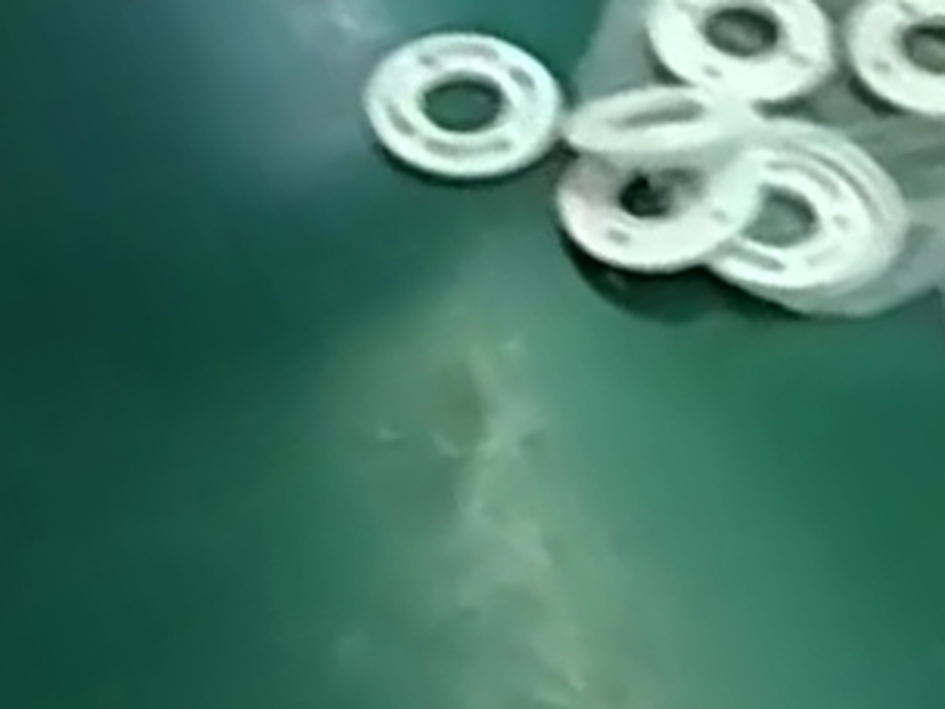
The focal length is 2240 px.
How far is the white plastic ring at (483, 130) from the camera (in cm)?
54.1
